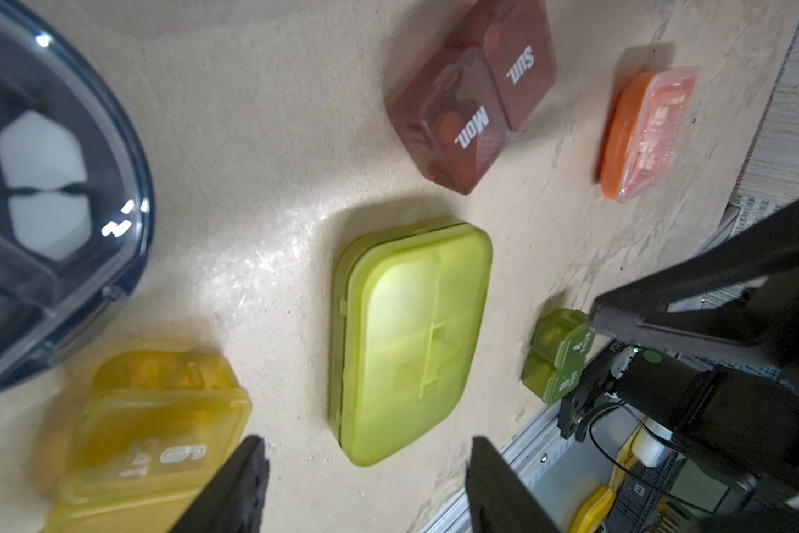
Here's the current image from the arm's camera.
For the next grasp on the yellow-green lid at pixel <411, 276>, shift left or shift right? Right
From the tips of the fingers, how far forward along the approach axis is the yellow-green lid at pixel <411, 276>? 2.0 inches
